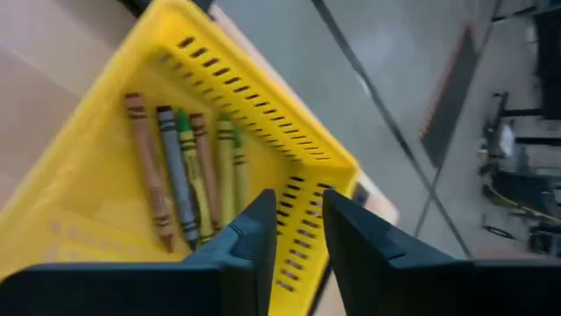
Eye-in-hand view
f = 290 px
Input: left or right for the yellow bin at (76, 214)
Output: Left.
Input: How far is the yellow-green crayon at (184, 127) from the end effector fingertips in cm?
Output: 9.3 cm.
Input: what's the in-plane offset to the brown crayon at (135, 106) from the tool tip's line
I need it in cm.
Output: 8.6 cm to the left, 2.8 cm up.
Input: Find the depth of the yellow bin at (76, 214). I need it in cm.
Output: 13.9 cm.
Input: Find the distance between the brown crayon at (135, 106) and the camera. I need it in cm.
Output: 14.9 cm.
